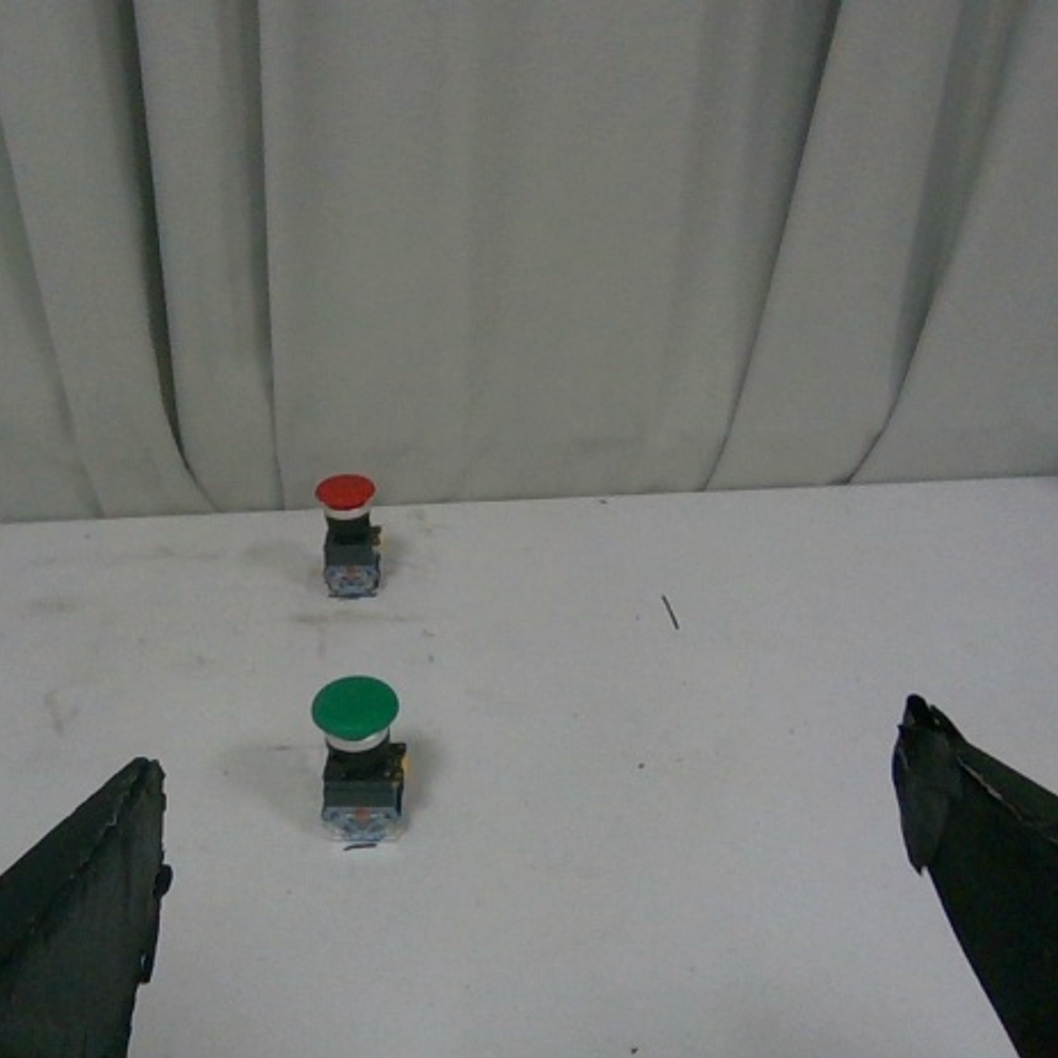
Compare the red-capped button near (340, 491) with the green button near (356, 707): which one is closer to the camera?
The green button
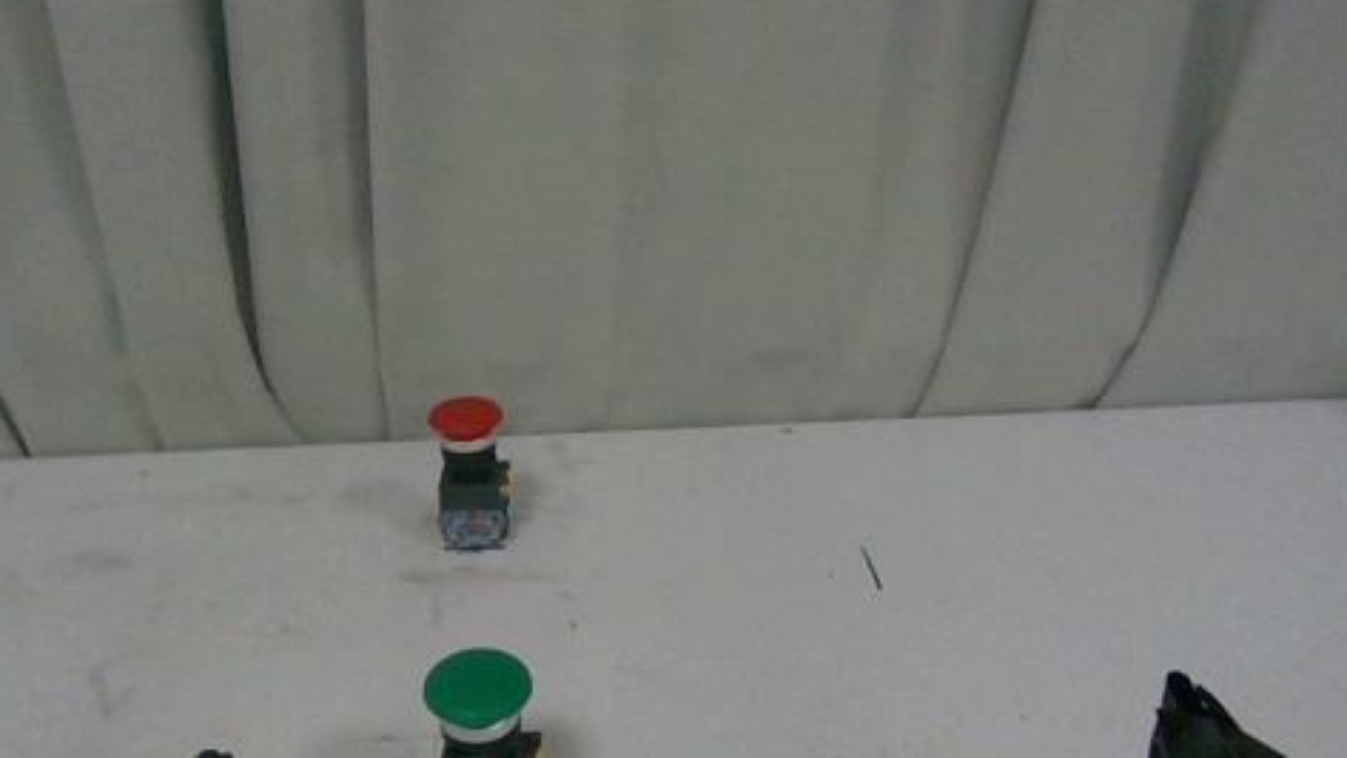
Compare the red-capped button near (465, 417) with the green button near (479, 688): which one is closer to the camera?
The green button
